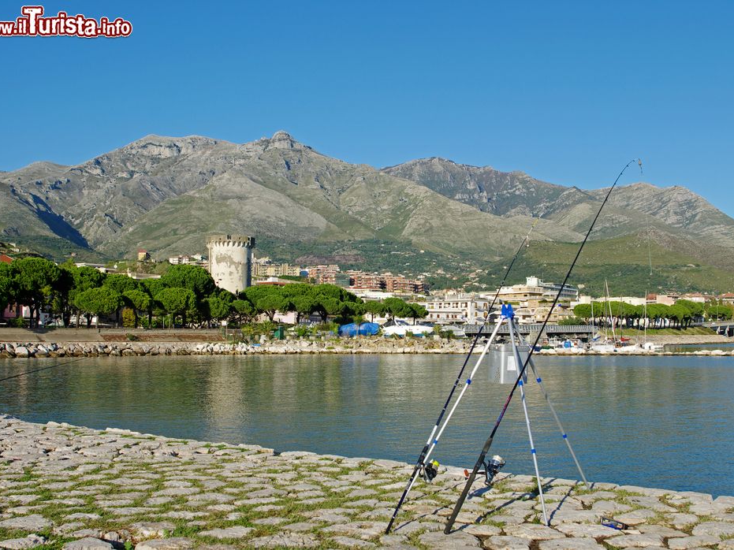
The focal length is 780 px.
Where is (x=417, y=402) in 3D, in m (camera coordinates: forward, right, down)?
(28.54, 1.85, 4.68)

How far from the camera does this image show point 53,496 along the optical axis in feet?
31.5

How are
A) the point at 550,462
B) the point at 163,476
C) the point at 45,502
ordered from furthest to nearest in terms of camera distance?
the point at 550,462, the point at 163,476, the point at 45,502

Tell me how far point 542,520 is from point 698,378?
3906 centimetres

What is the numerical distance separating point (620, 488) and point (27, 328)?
55373mm

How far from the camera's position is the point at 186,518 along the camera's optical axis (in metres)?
8.61

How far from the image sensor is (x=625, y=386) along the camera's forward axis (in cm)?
3839

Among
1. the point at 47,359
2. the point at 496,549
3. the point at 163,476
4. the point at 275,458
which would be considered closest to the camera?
the point at 496,549

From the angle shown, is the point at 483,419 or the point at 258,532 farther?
the point at 483,419

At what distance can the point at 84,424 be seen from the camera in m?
20.9

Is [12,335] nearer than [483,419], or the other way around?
[483,419]

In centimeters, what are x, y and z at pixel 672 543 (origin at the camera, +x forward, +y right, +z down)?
(798, 314, 276)

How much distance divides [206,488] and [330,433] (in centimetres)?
983

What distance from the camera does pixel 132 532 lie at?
798 centimetres

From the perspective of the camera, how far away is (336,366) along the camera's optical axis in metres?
51.2

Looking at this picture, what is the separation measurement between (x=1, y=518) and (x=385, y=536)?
13.7 feet

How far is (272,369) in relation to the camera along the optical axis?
4704 cm

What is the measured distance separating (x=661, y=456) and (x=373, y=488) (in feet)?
31.3

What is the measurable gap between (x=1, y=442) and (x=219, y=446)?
395 cm

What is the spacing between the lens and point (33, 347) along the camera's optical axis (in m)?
54.2

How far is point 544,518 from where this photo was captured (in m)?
8.87

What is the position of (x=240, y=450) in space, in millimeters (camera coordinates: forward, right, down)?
(14218, -2325, 3214)

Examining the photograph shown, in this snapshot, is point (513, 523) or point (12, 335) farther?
point (12, 335)
